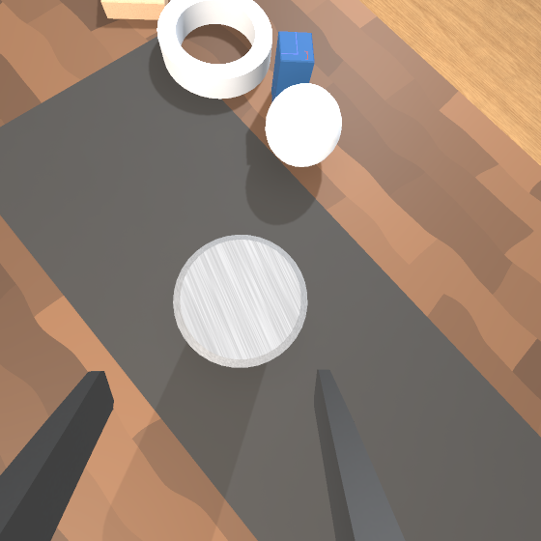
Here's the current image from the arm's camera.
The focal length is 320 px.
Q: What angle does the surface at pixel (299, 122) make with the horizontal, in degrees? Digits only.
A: 35
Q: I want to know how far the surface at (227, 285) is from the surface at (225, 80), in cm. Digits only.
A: 23.4
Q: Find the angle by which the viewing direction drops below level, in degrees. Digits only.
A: 76
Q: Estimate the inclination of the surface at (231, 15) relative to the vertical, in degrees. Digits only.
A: 0
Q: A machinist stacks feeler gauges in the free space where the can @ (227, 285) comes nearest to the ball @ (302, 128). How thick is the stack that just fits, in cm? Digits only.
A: 10.5
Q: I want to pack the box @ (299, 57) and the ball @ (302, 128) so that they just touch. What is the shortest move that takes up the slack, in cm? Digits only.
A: 0.5
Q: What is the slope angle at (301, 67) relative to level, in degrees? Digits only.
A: 89
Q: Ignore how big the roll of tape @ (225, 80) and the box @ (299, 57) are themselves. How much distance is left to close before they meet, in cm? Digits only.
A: 1.4
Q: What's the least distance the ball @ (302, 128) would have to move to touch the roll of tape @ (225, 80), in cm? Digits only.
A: 4.6
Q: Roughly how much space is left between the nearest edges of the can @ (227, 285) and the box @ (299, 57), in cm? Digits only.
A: 17.0
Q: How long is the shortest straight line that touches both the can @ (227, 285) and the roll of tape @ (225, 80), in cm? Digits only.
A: 18.5
